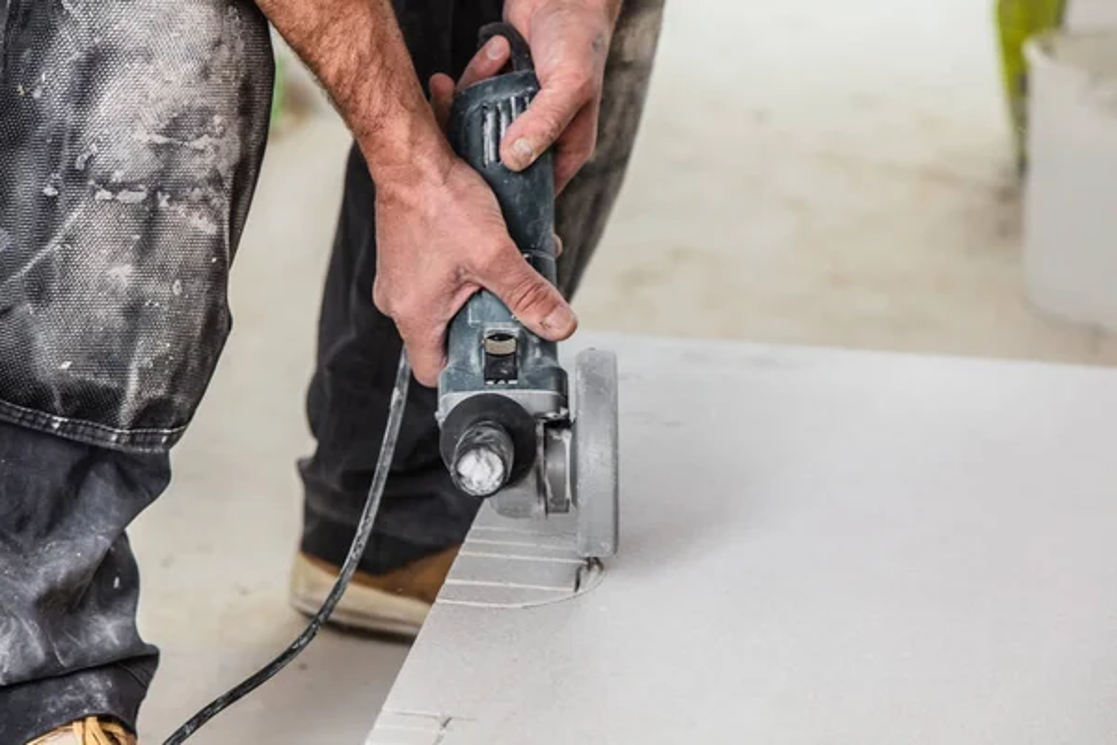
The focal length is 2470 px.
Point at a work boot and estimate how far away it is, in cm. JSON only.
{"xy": [373, 593], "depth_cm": 181.8}
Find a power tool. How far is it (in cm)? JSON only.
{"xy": [516, 364], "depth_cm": 144.1}
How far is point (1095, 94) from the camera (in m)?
2.35
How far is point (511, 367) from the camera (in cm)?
143.8
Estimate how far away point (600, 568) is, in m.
1.48
